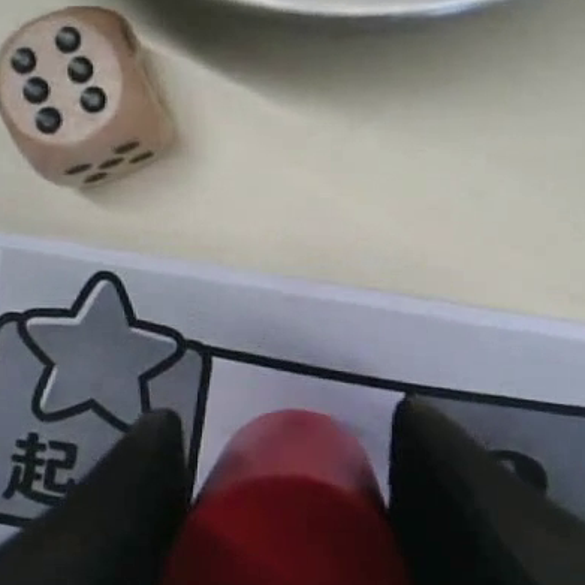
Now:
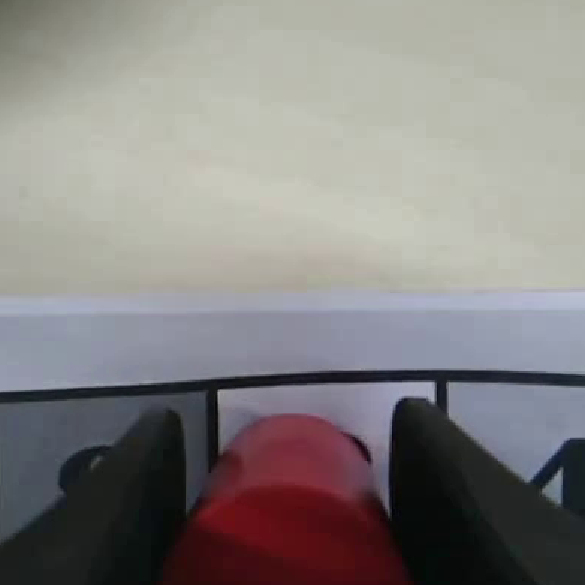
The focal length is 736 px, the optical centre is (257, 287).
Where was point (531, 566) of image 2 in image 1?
on the gripper
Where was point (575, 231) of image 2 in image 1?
out of view
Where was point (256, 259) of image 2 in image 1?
out of view
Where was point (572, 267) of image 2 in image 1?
out of view
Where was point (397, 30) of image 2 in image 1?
out of view
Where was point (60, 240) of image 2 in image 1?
[506, 259]
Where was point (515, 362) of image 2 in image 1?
out of view
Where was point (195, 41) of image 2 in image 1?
out of view
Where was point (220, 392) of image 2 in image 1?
out of view
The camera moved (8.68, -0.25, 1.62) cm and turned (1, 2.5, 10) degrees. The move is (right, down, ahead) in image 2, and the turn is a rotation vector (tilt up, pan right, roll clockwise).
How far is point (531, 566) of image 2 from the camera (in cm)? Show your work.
Same point in image 1: it moves with the camera, so can't triangulate
Estimated depth ~ 6.9 cm
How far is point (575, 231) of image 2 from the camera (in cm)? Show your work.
Same point in image 1: out of view, so can't triangulate
Estimated depth ~ 14.5 cm
